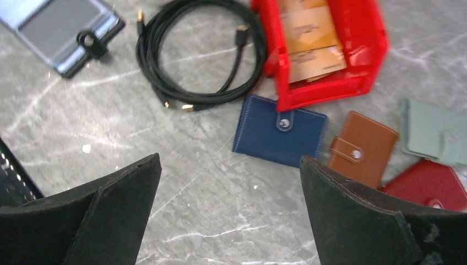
Operator: Which vertical edge of the frame is the closest one to the brown wallet, right or left? Return JSON.
Robot: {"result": "right"}
Operator: With x growing to the right, is centre_x minus the brown wallet's x greater than zero? Return JSON.
Robot: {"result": "no"}
